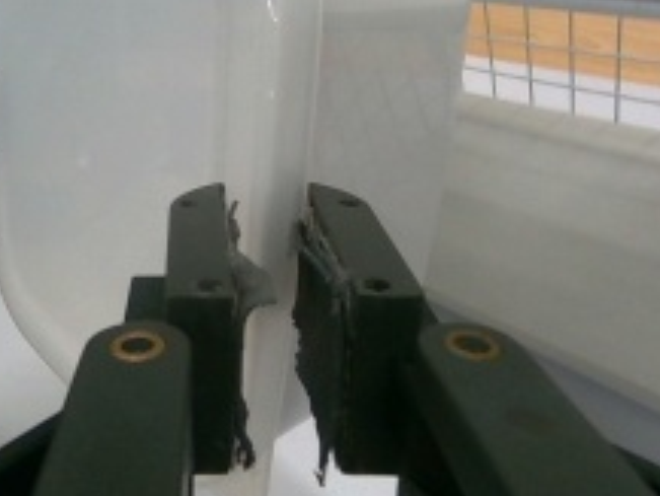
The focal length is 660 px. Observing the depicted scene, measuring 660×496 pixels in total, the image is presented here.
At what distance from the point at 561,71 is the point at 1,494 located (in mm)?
470

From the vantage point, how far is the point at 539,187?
1.278 ft

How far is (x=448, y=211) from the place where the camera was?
1.294 ft

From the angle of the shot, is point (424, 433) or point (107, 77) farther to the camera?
point (107, 77)

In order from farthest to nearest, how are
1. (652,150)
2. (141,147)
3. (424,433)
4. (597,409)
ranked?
(652,150) > (597,409) > (141,147) > (424,433)

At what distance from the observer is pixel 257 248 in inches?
4.20

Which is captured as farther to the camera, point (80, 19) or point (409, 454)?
point (80, 19)

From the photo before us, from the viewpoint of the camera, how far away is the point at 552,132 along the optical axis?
417 mm

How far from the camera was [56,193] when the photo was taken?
17.2 cm

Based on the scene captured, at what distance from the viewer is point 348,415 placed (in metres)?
0.080

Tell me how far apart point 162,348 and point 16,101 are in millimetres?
137

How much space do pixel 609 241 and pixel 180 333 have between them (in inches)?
12.70

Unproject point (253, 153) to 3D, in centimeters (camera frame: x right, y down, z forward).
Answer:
(-1.2, -1.5, 10.3)

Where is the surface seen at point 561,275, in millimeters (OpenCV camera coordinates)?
(109, 12, 349)

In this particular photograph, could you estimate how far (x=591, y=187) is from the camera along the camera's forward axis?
381 millimetres

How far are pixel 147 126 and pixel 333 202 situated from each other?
5.9 centimetres

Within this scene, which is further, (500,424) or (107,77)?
(107,77)

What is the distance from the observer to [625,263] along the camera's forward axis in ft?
1.130

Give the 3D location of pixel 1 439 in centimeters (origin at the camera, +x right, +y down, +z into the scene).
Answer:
(-19.6, 11.6, 37.5)

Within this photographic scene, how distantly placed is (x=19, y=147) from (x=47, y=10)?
0.142ft

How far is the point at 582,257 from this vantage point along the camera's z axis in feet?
1.157

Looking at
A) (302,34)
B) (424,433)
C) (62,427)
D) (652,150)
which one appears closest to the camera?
(62,427)

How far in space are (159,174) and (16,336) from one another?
348 millimetres
